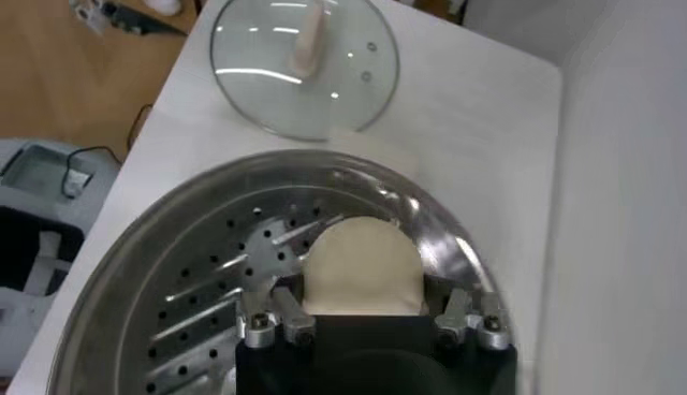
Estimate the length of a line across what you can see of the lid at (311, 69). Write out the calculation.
Actual size ≈ 27.3 cm
Endpoints: (214, 69), (397, 69)
Apparent size = 397 − 214 = 183 px
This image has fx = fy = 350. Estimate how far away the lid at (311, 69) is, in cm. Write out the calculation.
Distance from the camera = focal length × actual size ÷ apparent size = 350 × 27.3 ÷ 183 = 52.2 cm
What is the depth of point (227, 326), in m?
0.29
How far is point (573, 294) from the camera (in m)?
0.46
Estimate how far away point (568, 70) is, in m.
0.62
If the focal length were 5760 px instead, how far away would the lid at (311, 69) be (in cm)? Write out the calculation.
Distance from the camera = focal length × actual size ÷ apparent size = 5760 × 27.3 ÷ 183 = 859.3 cm
